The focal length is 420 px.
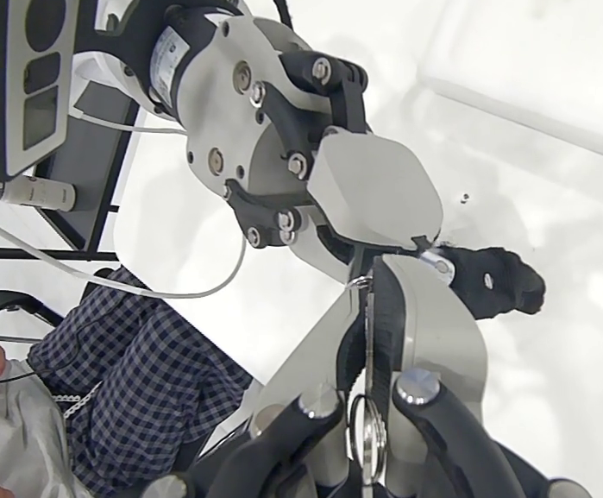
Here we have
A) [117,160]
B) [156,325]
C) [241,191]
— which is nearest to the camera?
[241,191]

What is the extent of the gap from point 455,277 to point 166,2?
0.17m

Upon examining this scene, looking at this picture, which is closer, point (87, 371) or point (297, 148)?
point (297, 148)

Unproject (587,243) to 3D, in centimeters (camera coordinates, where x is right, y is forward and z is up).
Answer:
(22.8, 29.8, 0.6)

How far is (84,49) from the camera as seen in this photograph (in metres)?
0.19

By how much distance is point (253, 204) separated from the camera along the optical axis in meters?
0.19

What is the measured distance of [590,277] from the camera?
0.966 feet

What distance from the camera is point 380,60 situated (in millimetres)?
421

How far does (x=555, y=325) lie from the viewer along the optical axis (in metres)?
0.31

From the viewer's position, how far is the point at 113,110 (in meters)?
1.08

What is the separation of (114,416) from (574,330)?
2.272 ft

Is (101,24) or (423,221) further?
(101,24)

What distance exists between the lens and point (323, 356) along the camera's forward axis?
3.92 inches

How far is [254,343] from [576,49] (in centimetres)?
43.6

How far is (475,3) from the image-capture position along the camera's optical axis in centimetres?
33.3

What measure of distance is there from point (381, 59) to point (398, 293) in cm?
38.1

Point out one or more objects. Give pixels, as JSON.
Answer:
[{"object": "key", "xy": [365, 437]}]

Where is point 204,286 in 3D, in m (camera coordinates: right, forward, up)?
(-0.128, 0.562, -0.052)
